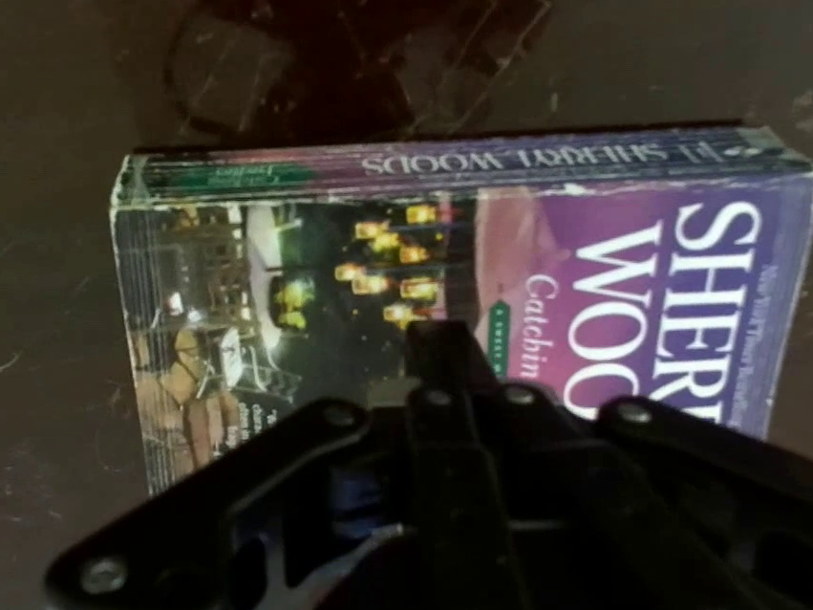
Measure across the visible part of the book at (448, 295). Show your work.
True size ≈ 16.3 cm
Edge pixels: (126, 324), (804, 263)
Size in pixels = √((804 - 126)² + (324 - 263)²) = 681 px
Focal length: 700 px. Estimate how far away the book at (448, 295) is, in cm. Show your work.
Distance = focal length · true size / size in pixels = 700 · 16.3 / 681 = 16.8 cm
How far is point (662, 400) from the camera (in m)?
0.180
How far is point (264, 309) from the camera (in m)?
0.170
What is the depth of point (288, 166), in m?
0.175
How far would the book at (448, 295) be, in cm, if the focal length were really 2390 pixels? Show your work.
Distance = focal length · true size / size in pixels = 2390 · 16.3 / 681 = 57.2 cm
